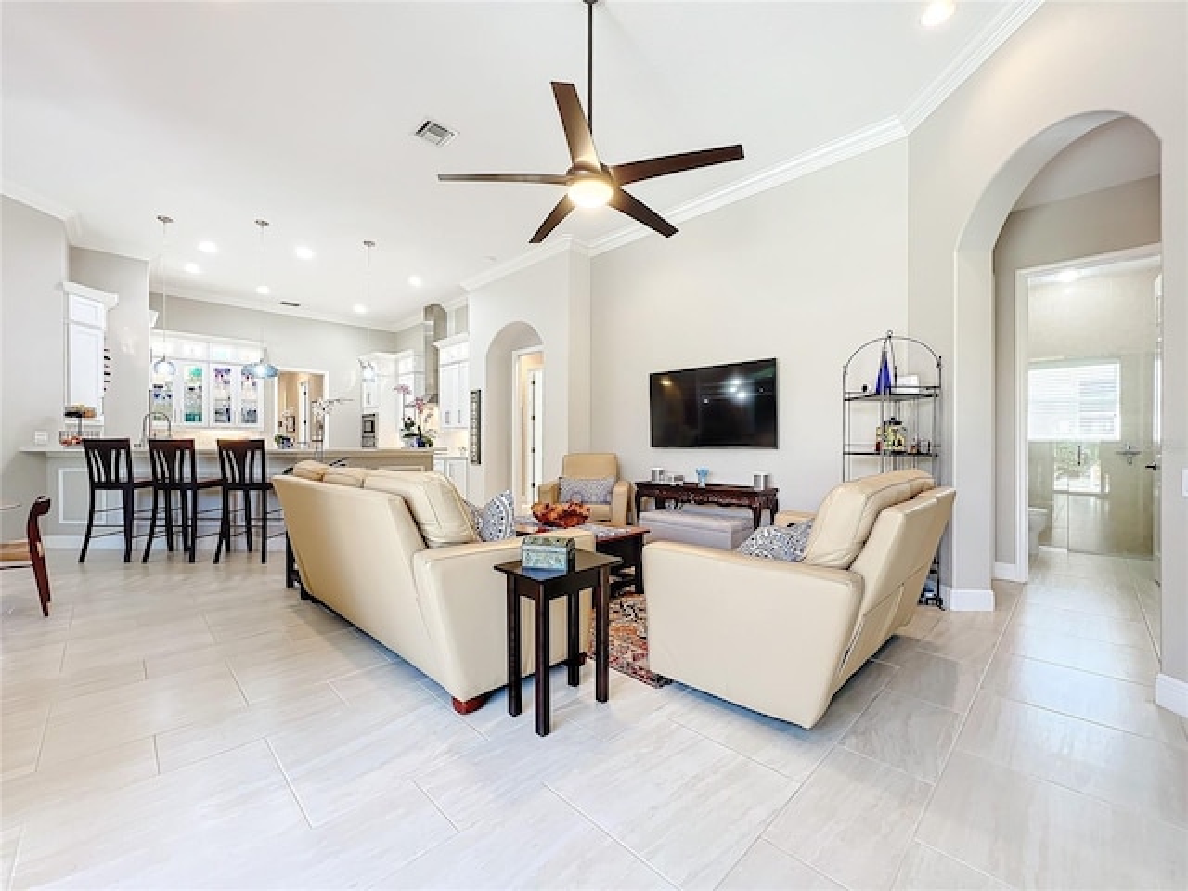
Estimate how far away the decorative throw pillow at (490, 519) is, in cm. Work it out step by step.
Opposite edges: (472, 521), (515, 509)
Physical span ≈ 21.7 cm
Span in pixels = √((515 - 472)² + (521 - 509)²) = 45 px
Focal length ≈ 520 px
Depth = focal length × physical span / span in pixels = 520 × 21.7 / 45 = 250.8 cm
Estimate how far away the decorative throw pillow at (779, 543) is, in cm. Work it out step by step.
Opposite edges: (738, 551), (808, 539)
Physical span ≈ 29.2 cm
Span in pixels = √((808 - 738)² + (551 - 539)²) = 71 px
Depth = focal length × physical span / span in pixels = 520 × 29.2 / 71 = 213.9 cm
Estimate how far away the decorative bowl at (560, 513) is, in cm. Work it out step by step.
Opposite edges: (533, 516), (590, 514)
Physical span ≈ 35.0 cm
Span in pixels = √((590 - 533)² + (516 - 514)²) = 57 px
Depth = focal length × physical span / span in pixels = 520 × 35.0 / 57 = 319.3 cm
